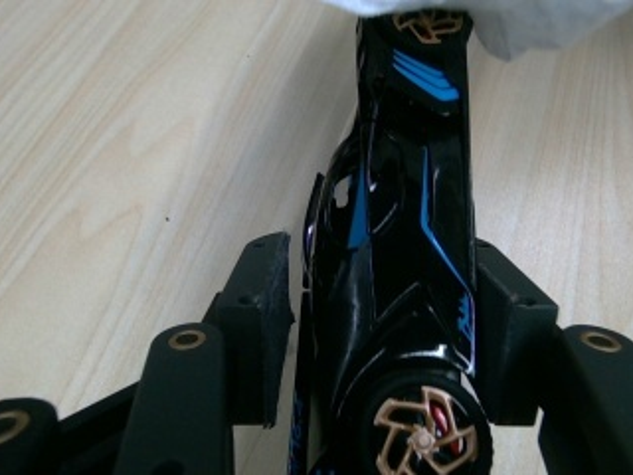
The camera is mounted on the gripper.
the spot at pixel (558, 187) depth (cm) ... 15.1
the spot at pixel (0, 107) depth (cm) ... 17.9
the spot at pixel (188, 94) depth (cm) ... 17.6
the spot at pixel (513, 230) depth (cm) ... 14.6
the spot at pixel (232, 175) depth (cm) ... 16.0
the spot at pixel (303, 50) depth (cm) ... 18.1
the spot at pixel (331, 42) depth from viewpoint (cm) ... 18.2
